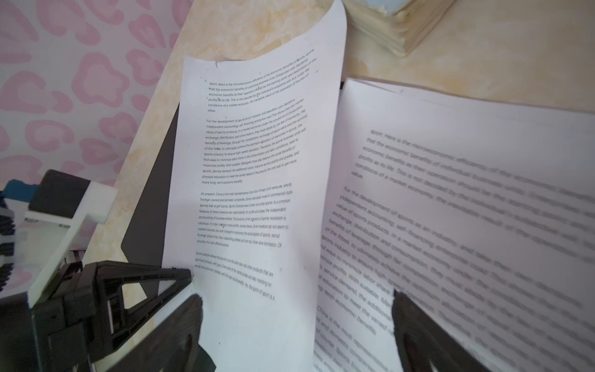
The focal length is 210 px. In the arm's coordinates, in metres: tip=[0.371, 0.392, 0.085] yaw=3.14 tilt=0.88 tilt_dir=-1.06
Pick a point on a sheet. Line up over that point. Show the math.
Sheet: at (257, 161)
Going straight down, the gripper lands at: (342, 284)
Gap right in the image: about -0.082 m
Gap up in the image: about 0.105 m
Image right, in the arm's axes = (cos(yaw), sin(yaw)) = (cos(3.14), sin(3.14)) = (-1.000, 0.002)
Image up, in the arm's axes = (-sin(yaw), cos(yaw)) = (-0.002, -1.000)
Move = gap right * image right + gap up * image up = -0.082 * (-1.000, 0.002) + 0.105 * (-0.002, -1.000) = (0.082, -0.105) m
New position = tip + move = (0.371, 0.392) + (0.082, -0.105) = (0.453, 0.287) m
Distance to move = sqrt(0.082^2 + (-0.105)^2) = 0.133 m
Lined up already (within 0.02 m)? 0.133 >= 0.02, so no
